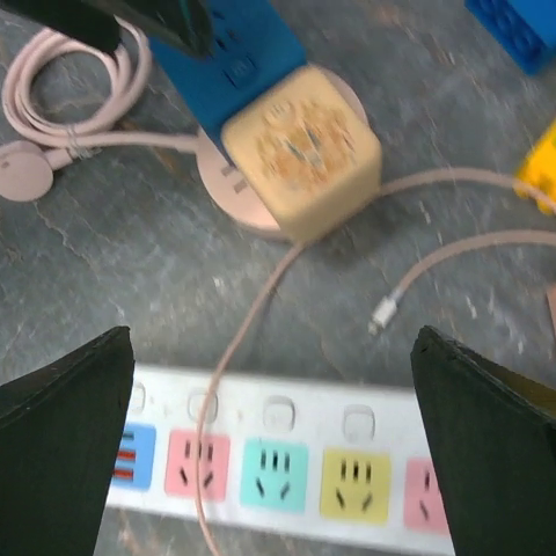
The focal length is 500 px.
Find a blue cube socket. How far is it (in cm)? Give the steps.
Pixel: (134, 456)
Opposite edges: (130, 487), (140, 424)
Apparent size = sqrt((140 - 130)^2 + (487 - 424)^2) = 64 px
True size: about 3.4 cm
Distance = focal length * true size / apparent size = 500 * 3.4 / 64 = 26.6 cm
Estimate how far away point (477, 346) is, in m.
0.282
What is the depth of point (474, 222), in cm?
29.1
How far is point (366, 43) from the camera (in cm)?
31.6
